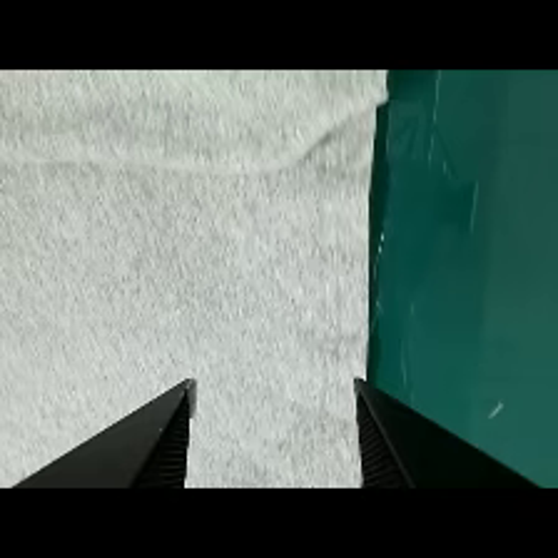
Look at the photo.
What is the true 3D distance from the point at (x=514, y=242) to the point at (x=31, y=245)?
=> approx 22.9 centimetres
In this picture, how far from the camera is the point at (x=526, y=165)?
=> That's 23.4 centimetres.
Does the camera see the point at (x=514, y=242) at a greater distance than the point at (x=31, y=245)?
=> no
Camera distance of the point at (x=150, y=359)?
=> Roughly 30.4 centimetres.
